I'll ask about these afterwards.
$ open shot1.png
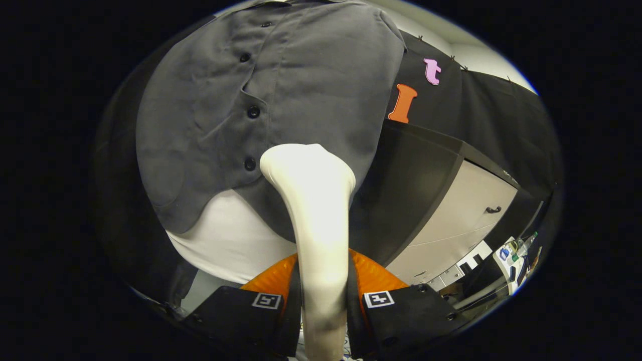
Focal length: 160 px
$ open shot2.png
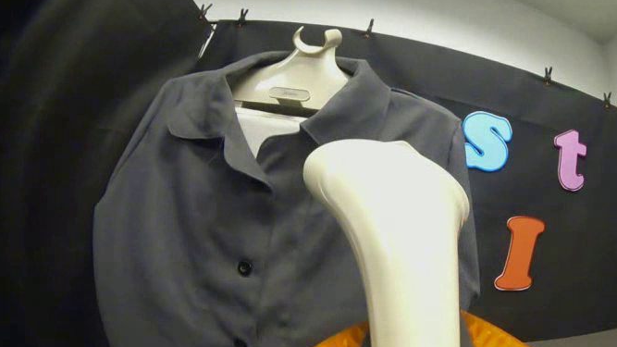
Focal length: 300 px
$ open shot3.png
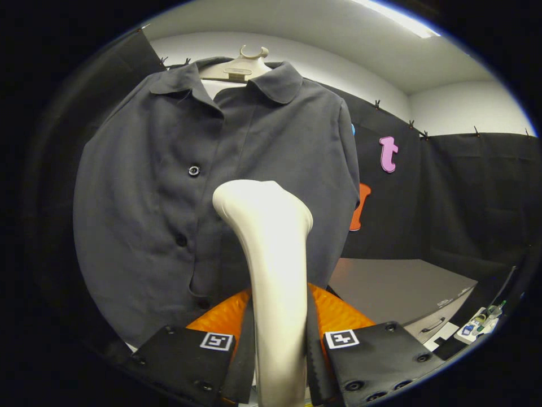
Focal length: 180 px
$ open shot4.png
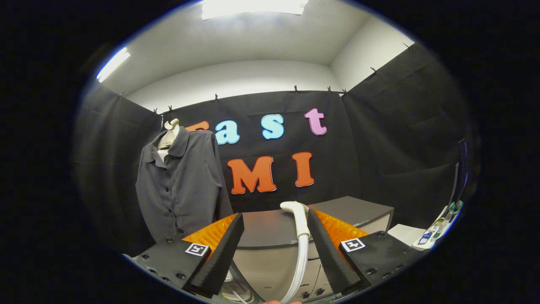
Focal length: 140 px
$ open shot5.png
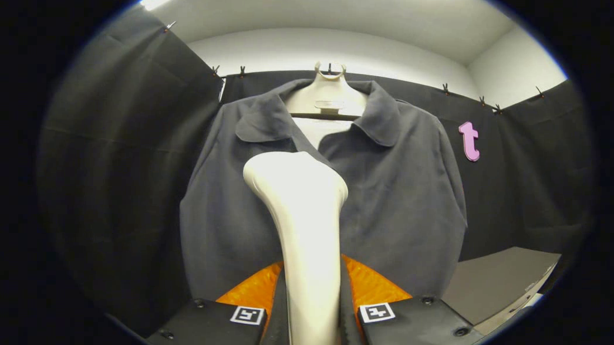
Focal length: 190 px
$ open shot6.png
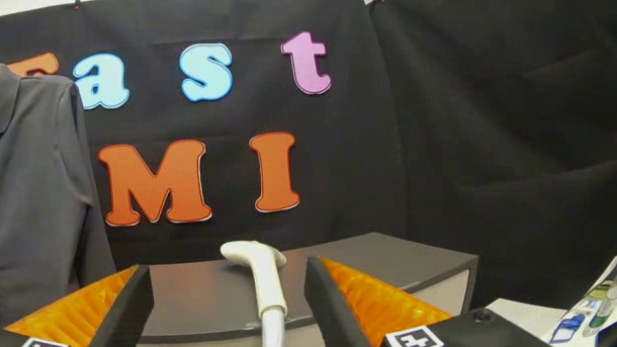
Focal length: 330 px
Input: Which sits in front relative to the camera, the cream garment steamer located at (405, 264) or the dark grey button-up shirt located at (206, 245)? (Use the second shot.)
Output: The cream garment steamer is closer.
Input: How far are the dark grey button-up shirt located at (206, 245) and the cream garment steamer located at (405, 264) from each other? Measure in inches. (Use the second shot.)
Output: roughly 10.1 in
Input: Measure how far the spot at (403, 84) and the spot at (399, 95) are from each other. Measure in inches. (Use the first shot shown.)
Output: About 4.4 in apart.
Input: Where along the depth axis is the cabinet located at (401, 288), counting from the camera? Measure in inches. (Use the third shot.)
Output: I'd say 12.5 in.
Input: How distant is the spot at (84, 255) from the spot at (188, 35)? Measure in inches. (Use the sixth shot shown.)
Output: About 45.2 in apart.
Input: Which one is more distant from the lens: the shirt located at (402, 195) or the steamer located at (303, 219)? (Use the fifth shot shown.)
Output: the shirt
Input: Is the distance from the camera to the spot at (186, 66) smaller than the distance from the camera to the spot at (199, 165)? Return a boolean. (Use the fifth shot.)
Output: false
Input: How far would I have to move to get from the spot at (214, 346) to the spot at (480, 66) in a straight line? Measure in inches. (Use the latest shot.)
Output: My estimate is 53.8 in.
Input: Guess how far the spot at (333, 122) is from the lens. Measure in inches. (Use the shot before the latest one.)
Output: It's roughly 9.9 in from the lens.
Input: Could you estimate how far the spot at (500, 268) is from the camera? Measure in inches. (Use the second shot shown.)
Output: Depth: 35.6 in.
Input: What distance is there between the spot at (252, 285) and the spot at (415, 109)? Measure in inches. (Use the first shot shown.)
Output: Approximately 52.6 in.
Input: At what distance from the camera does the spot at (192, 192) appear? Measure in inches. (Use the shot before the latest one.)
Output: Looks like 9.3 in.
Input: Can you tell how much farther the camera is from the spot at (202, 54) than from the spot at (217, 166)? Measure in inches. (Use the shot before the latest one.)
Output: Roughly 44.2 in.
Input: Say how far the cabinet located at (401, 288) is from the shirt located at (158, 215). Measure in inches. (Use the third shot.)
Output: ~21.4 in
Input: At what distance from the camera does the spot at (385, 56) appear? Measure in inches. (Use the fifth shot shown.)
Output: Maybe 51.1 in.
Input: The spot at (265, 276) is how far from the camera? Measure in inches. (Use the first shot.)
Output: I'd estimate 3.3 in.
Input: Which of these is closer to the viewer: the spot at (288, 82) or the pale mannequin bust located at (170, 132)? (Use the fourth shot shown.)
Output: Closer: the pale mannequin bust located at (170, 132)
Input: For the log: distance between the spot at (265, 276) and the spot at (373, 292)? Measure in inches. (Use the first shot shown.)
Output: That's roughly 2.7 in.
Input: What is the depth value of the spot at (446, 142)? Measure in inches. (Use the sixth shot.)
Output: Roughly 54.2 in.
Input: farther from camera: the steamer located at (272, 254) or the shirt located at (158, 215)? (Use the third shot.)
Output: The shirt, I'd say.
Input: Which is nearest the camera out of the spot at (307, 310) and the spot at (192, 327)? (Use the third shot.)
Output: The spot at (192, 327) is closer to the camera.
